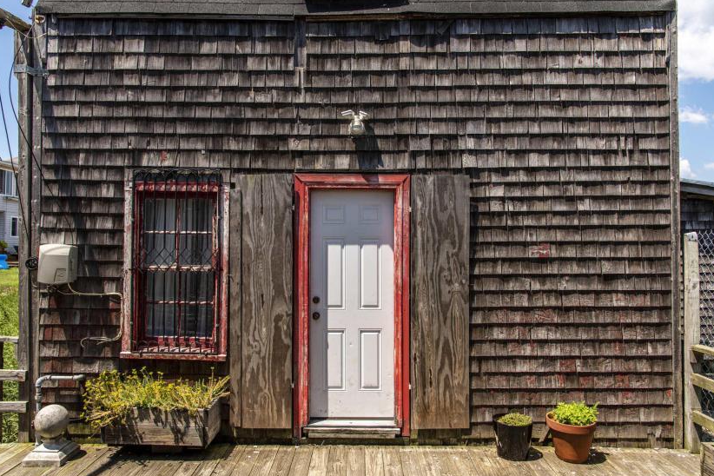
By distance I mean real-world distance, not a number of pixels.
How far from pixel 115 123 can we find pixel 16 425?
298 centimetres

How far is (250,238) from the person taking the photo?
157 inches

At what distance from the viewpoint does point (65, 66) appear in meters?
4.06

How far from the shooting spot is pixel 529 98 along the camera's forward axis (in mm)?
4034

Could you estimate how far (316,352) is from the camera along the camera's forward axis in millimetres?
4080

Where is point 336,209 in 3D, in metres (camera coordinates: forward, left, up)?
(4.08, 0.18, 0.24)

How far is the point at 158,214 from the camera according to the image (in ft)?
13.5

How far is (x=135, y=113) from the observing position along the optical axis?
403 centimetres

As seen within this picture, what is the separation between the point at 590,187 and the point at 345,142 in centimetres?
211

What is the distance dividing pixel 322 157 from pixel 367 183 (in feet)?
1.46

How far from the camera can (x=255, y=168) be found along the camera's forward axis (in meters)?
4.03

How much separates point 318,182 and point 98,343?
232 cm

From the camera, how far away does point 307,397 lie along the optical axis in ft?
13.1

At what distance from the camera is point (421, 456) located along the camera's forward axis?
3782 mm

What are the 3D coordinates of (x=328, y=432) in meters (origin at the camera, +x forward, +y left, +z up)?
(3.93, 0.23, -1.59)

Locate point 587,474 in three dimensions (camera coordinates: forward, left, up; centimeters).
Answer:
(352, -168, -173)

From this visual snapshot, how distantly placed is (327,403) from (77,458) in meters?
1.99

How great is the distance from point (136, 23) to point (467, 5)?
2852mm
